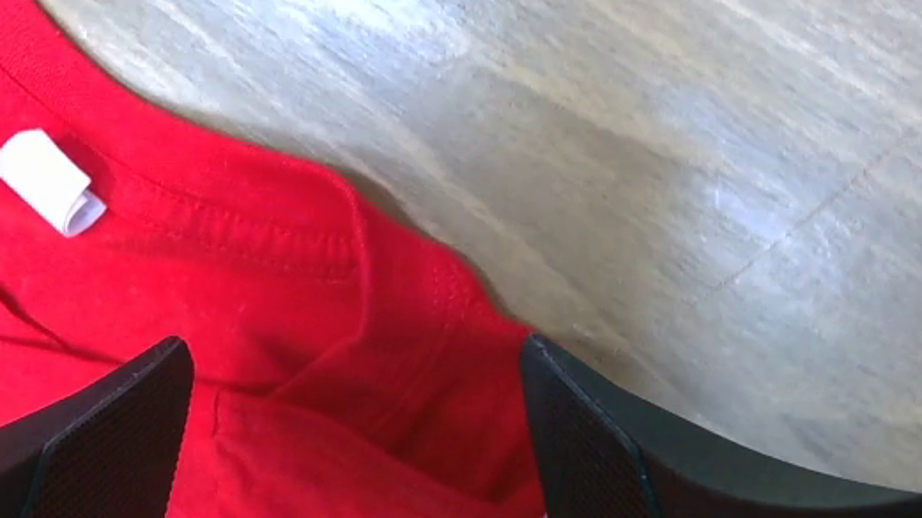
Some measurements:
Straight-line distance, the red cloth at 358,483 to the white label at 30,165: 110 mm.
At its longest, the white label at 30,165 measures roughly 28 mm.
